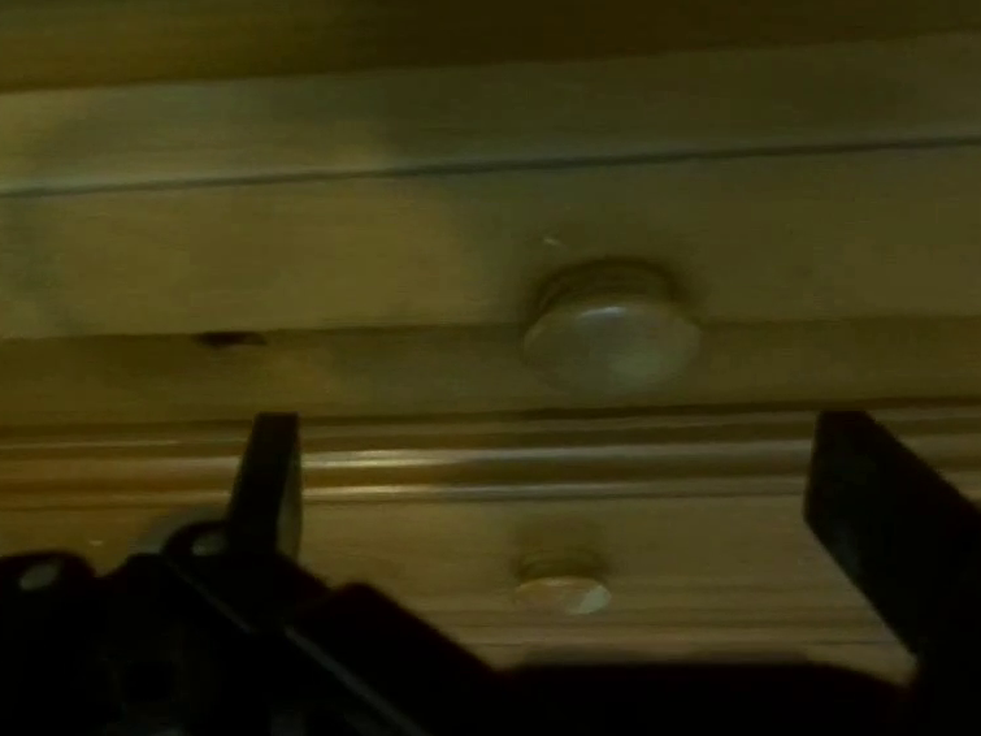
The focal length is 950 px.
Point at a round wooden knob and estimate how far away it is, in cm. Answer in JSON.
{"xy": [611, 341], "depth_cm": 23.2}
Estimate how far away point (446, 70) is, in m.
0.18
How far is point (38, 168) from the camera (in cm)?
20.8
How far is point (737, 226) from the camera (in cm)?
21.7
